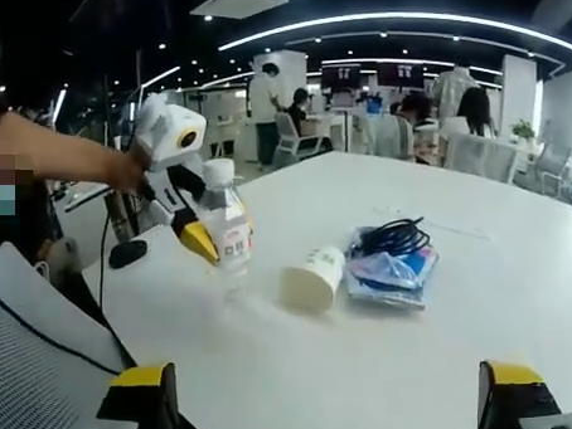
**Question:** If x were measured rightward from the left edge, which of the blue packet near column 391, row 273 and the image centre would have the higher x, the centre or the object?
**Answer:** the object

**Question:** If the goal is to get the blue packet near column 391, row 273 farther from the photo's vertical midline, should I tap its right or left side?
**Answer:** left

